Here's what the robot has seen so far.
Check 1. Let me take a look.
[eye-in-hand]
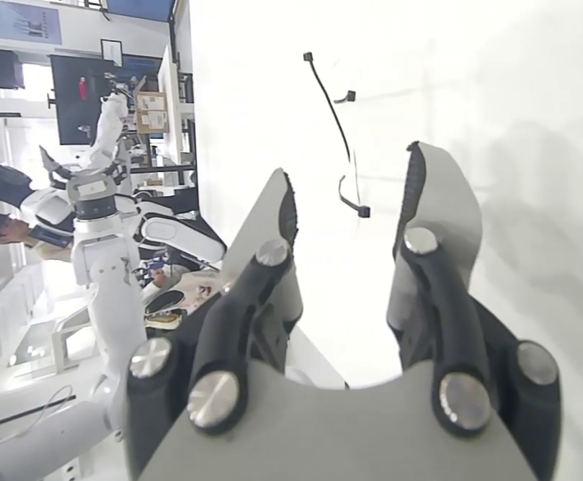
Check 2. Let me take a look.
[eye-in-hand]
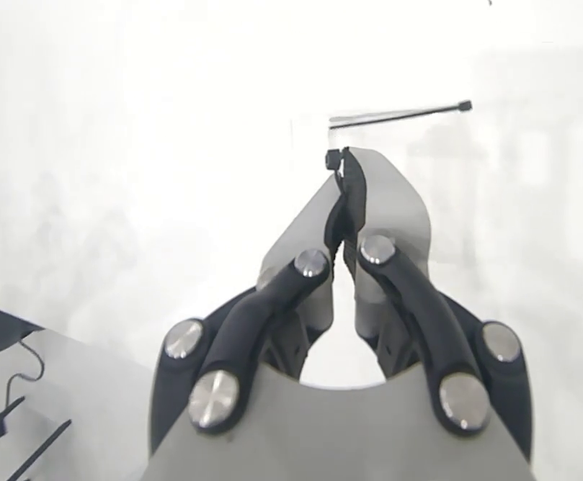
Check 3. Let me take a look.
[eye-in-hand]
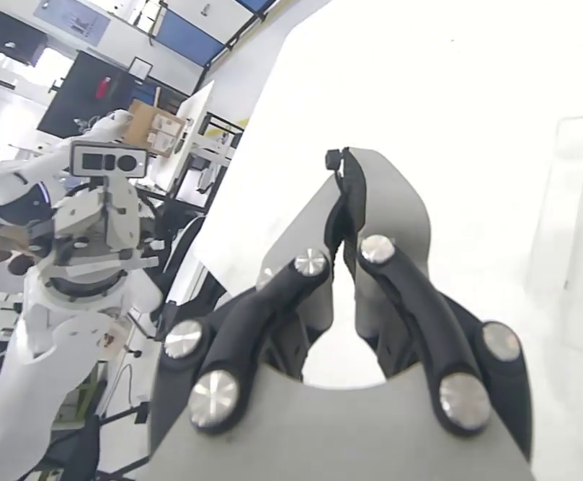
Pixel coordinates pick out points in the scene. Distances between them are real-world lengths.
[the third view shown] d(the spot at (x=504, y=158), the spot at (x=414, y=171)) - 0.087 m.
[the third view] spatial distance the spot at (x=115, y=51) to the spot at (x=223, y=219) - 5.496 m.
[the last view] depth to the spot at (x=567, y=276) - 0.166 m.
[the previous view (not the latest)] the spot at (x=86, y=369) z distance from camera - 1.995 m.
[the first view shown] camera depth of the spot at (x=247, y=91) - 0.422 m.
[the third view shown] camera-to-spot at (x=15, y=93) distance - 4.982 m.
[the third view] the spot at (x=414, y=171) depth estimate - 0.287 m.
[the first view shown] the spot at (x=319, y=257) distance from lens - 0.290 m.
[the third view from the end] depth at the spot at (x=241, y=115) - 0.460 m.
